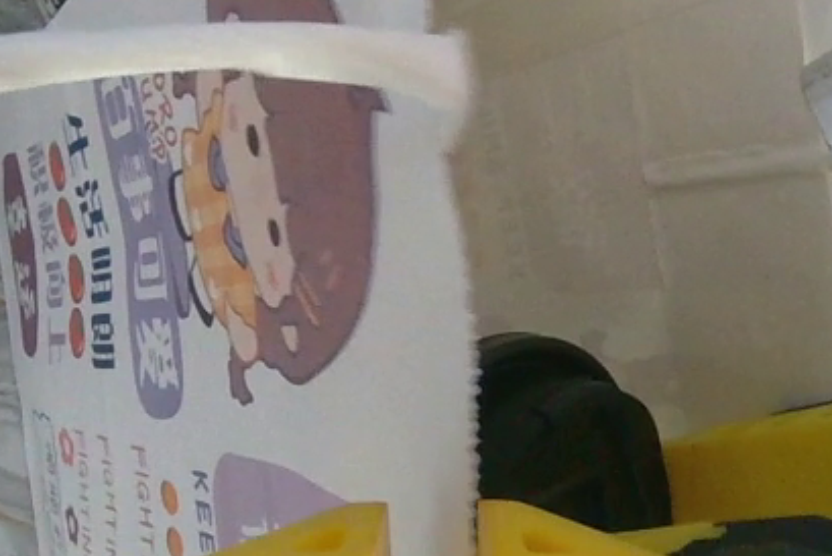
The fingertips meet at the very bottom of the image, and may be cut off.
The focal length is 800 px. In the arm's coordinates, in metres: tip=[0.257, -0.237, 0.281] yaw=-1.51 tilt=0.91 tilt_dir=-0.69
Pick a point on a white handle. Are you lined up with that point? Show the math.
White handle: at (413, 64)
Going straight down, the gripper lands at: (419, 545)
Error right in the picture ≈ -0.014 m
Error up in the picture ≈ 0.052 m
Picture right, in the arm's axes = (cos(yaw), sin(yaw)) = (cos(-1.51), sin(-1.51)) = (0.061, -0.998)
Picture up, in the arm's axes = (-sin(yaw), cos(yaw)) = (0.998, 0.061)
Move = error right * picture right + error up * picture up = -0.014 * (0.061, -0.998) + 0.052 * (0.998, 0.061) = (0.051, 0.017) m
Goal = tip + move = (0.257, -0.237) + (0.051, 0.017) = (0.308, -0.220) m
Length of the move = sqrt(0.051^2 + 0.017^2) = 0.054 m
Lined up (within 0.02 m)? 0.054 >= 0.02, so no
